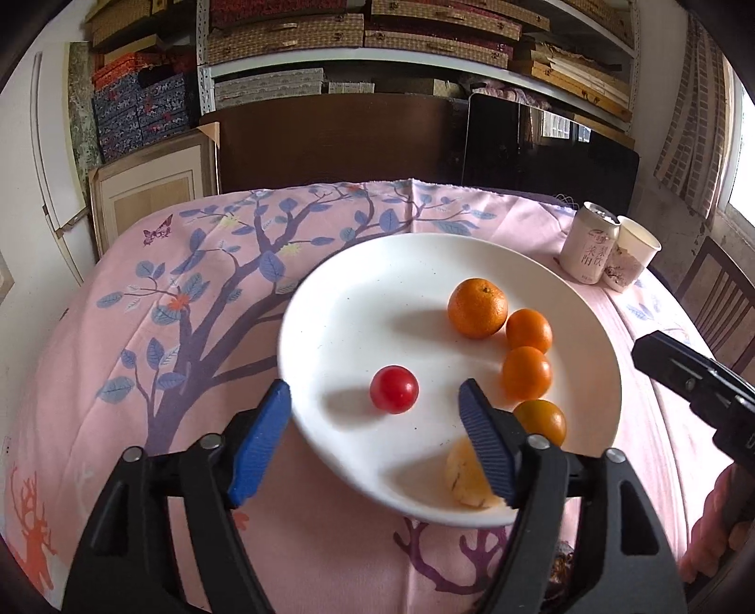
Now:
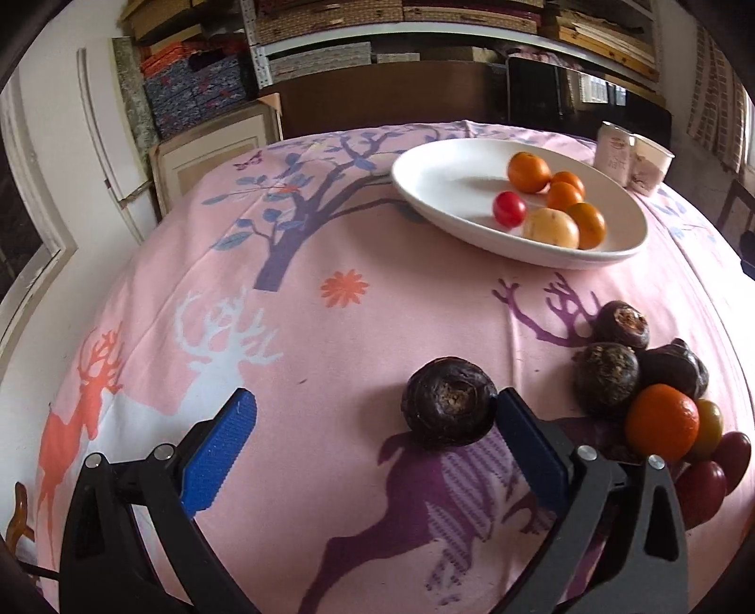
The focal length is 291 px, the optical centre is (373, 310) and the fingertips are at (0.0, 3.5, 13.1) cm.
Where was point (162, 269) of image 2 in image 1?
[58, 413]
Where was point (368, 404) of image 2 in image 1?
out of view
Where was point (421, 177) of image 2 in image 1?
[329, 318]
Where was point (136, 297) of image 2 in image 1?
[41, 445]
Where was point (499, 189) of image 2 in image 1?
[436, 332]
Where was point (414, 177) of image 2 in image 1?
[317, 324]
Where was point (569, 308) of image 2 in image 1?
[487, 545]
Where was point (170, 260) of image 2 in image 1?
[64, 403]
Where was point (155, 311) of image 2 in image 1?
[59, 473]
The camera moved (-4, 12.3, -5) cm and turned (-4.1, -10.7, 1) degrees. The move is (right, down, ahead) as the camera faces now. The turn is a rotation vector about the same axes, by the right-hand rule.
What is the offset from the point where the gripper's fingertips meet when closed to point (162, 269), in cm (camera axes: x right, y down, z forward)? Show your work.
Match in image 1: (58, 413)
Lens distortion: too large to triangulate
Estimated depth ≈ 22.8 cm
Right of the camera ≈ -20.8 cm
Down from the camera ≈ -4.0 cm
Offset = (right, down, depth) - fingertips = (-20.8, -4.0, 22.8) - (0.0, 3.5, 13.1) = (-20.8, -7.5, 9.7) cm
Would the fingertips close on that exact spot? no
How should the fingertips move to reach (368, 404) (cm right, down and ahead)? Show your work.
Match in image 1: out of view, so can't triangulate
Estimated depth ≈ 13.7 cm
Right of the camera ≈ -0.2 cm
Down from the camera ≈ 4.6 cm
Offset = (right, down, depth) - fingertips = (-0.2, 4.6, 13.7) - (0.0, 3.5, 13.1) = (-0.2, 1.1, 0.6) cm
Would the fingertips close on that exact spot? maybe
